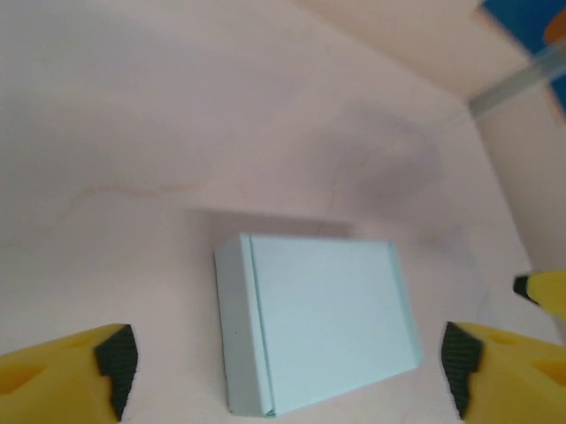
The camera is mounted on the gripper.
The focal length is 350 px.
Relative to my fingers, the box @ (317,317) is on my right.
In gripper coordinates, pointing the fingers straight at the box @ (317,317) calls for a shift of 0.019 meters to the right and 0.086 meters down.
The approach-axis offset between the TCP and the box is 0.103 meters.
